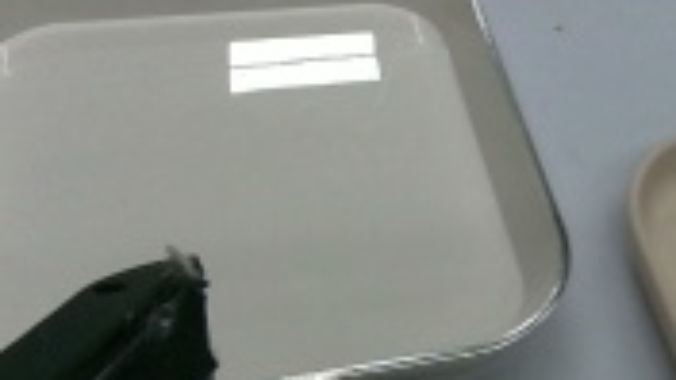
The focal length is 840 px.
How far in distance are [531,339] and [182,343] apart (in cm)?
12.5

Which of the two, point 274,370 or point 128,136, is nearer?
point 274,370

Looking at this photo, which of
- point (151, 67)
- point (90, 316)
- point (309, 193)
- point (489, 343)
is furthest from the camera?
point (151, 67)

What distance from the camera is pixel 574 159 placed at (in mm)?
236

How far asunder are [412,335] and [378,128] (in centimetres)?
7.1

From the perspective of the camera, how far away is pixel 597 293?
204mm

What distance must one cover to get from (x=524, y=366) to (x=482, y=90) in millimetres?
92

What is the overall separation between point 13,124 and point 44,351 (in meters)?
0.182

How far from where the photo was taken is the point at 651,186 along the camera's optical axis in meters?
0.220

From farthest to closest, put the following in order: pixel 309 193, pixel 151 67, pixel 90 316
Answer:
pixel 151 67 > pixel 309 193 > pixel 90 316

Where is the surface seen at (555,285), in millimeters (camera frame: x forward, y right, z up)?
(194, 52, -23)

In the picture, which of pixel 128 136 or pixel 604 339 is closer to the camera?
pixel 604 339

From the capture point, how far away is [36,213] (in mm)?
226

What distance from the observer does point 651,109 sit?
0.820 feet

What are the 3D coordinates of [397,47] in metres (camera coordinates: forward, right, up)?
(0.270, 0.020, 0.045)

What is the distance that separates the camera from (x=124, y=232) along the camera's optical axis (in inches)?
8.71

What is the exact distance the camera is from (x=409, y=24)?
0.277 m

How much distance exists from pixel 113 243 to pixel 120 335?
14.2 cm

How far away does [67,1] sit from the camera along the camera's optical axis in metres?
0.277

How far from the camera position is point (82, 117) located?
0.819 ft

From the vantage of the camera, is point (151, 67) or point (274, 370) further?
point (151, 67)

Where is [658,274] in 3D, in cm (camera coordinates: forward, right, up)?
(19.6, 7.9, -2.1)
